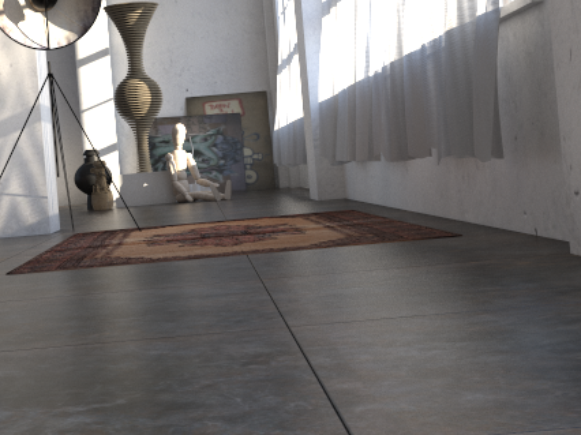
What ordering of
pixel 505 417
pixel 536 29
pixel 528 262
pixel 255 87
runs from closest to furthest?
pixel 505 417
pixel 528 262
pixel 536 29
pixel 255 87

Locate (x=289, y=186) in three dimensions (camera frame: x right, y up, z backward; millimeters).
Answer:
(-15, 428, -16400)

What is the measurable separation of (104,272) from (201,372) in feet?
7.94

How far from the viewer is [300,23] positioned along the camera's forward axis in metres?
10.5

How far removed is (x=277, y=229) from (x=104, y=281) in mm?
2265

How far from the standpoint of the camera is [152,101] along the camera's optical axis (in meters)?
13.7

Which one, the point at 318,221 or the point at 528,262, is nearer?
the point at 528,262

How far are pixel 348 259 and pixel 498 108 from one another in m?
0.88

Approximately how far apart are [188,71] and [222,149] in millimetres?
1221

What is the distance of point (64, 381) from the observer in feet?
6.89

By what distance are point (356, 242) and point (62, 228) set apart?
14.5 ft

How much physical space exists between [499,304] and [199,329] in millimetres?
654

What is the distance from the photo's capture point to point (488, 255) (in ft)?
12.7

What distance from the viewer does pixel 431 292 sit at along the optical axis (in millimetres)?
2998

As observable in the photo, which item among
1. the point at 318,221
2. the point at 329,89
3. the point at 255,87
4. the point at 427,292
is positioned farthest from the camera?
the point at 255,87

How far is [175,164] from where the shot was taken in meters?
13.4

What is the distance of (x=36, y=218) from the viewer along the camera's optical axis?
26.5 feet

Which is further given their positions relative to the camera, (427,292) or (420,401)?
(427,292)

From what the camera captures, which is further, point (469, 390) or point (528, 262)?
point (528, 262)

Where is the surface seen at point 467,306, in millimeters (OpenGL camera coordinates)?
(385, -192, -2693)

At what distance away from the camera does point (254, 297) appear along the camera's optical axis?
3.18 meters

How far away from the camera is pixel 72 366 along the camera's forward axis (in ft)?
7.42

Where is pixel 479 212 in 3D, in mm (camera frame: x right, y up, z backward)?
(835, 27, -5436)
